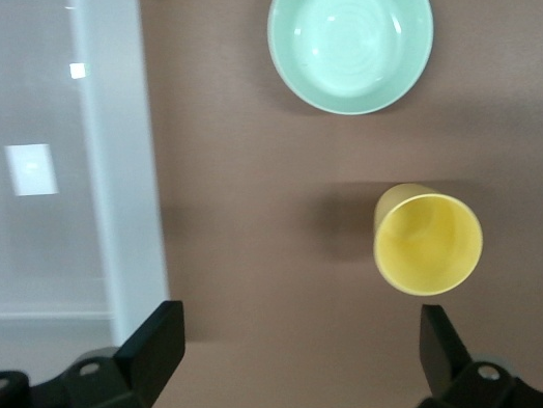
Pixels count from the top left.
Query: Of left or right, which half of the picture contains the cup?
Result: Right
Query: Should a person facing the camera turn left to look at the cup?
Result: Yes
